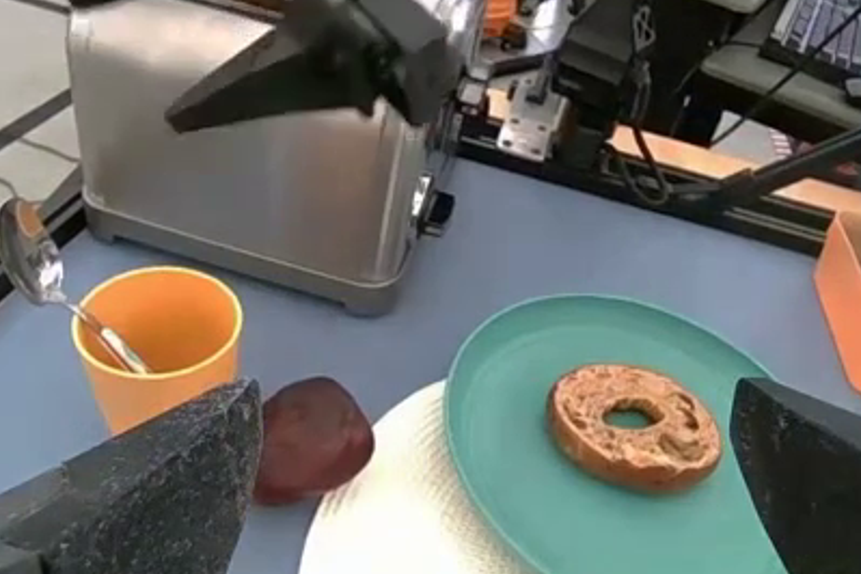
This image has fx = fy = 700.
how far to the silver spoon near <52, 288> from the fingertips
No need to be exact. Write numbers in words. thirty centimetres
